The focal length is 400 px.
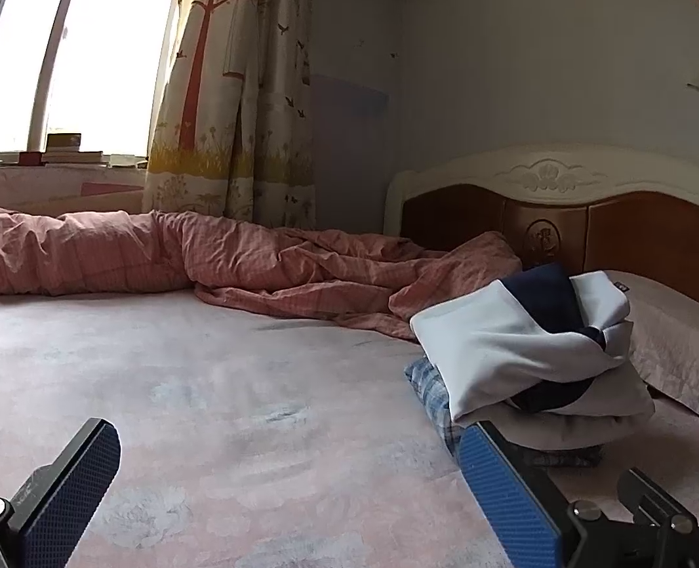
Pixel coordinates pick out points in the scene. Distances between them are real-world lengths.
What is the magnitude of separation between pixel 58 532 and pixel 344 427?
35.7 cm

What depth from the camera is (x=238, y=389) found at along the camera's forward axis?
1.475ft

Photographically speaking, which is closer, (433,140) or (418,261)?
(418,261)

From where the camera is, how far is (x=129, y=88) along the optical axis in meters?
1.209

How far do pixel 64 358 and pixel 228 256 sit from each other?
530 mm

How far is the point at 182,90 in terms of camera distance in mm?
1075

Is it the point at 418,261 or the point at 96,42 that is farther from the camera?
the point at 96,42

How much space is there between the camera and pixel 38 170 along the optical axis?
94.2 cm

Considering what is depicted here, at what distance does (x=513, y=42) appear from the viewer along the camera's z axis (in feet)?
3.902

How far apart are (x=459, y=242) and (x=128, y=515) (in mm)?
1330

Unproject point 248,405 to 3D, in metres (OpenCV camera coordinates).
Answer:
(-0.108, 0.132, 0.416)

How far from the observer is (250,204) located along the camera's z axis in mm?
1222

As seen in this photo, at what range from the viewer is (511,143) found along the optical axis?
4.056ft

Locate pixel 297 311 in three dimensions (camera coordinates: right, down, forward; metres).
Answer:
(-0.107, 0.057, 0.824)

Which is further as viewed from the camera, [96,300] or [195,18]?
[195,18]

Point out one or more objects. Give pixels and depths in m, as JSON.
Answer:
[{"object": "pink floral bedsheet", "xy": [158, 393], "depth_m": 0.398}, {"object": "crumpled pink quilt", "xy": [92, 255], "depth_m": 0.814}]

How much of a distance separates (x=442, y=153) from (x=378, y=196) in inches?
13.56

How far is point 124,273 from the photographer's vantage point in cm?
86.7
